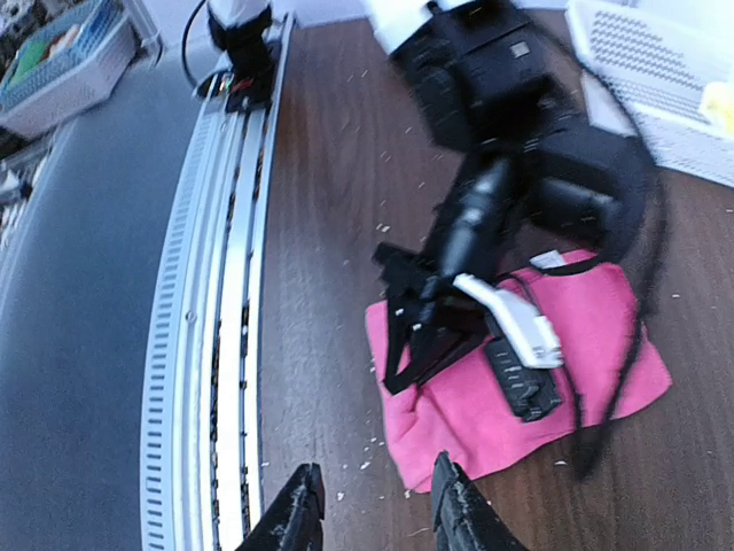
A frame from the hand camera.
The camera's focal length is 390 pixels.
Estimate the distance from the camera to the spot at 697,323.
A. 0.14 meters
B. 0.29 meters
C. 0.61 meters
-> B. 0.29 meters
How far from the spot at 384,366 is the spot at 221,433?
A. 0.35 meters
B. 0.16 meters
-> B. 0.16 meters
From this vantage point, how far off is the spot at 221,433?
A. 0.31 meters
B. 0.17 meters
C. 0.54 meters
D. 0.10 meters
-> A. 0.31 meters
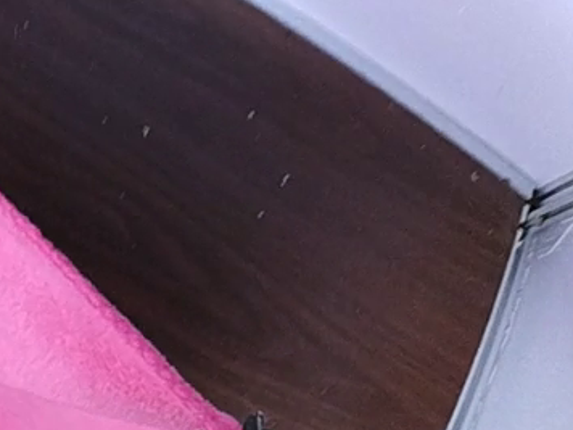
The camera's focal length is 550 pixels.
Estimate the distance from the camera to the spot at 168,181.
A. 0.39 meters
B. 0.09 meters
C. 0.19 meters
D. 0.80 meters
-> A. 0.39 meters
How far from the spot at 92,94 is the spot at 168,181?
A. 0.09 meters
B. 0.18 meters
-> A. 0.09 meters
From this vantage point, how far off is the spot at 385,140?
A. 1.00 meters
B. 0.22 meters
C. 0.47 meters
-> C. 0.47 meters
